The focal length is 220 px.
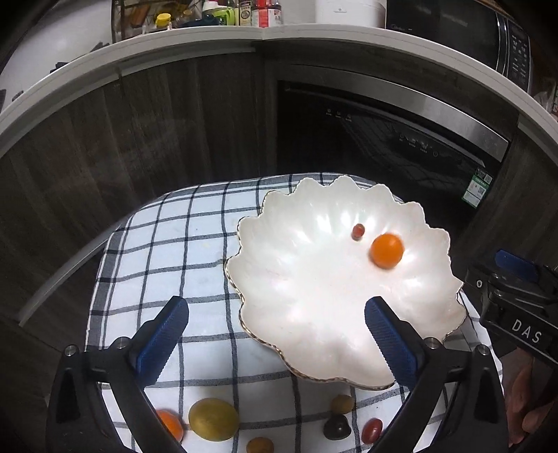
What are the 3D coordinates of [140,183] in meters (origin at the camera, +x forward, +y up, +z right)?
(0.417, 0.125, -0.318)

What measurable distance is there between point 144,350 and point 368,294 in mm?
252

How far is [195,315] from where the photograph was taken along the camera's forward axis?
23.5 cm

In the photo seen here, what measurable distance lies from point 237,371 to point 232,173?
0.57 meters

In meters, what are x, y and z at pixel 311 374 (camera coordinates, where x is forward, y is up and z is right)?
(0.138, -0.106, 0.028)

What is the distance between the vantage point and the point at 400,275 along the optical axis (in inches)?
10.26

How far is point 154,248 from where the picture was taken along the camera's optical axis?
0.30 meters

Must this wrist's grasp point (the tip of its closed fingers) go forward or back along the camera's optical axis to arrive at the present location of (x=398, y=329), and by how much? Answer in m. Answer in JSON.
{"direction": "back", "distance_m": 0.058}

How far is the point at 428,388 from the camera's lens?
40 millimetres

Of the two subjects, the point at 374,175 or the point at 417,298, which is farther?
the point at 374,175

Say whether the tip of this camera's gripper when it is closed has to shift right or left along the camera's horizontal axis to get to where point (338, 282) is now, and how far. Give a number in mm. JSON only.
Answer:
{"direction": "right", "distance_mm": 81}

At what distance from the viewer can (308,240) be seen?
30.8 cm

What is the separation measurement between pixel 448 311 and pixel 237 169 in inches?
25.20

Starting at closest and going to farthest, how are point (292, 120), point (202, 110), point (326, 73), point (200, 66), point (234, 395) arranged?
point (234, 395), point (200, 66), point (326, 73), point (202, 110), point (292, 120)

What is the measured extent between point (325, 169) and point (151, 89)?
50.1 cm

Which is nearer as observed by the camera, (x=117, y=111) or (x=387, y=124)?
(x=117, y=111)

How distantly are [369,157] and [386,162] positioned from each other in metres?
0.05

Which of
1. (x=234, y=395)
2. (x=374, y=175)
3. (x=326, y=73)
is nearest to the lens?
(x=234, y=395)

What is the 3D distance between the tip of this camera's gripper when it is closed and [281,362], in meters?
0.12

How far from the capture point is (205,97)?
1.372 feet

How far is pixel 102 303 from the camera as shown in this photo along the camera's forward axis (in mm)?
224

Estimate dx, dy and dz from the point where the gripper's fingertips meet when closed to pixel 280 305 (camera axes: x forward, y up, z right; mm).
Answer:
(107, -44, 6)

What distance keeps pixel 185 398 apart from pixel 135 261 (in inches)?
8.45

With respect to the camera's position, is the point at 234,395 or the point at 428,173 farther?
the point at 428,173

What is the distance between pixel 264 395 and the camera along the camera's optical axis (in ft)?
0.58

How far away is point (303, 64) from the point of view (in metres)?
0.41

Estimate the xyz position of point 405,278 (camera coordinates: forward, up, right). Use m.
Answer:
(0.255, -0.058, 0.181)
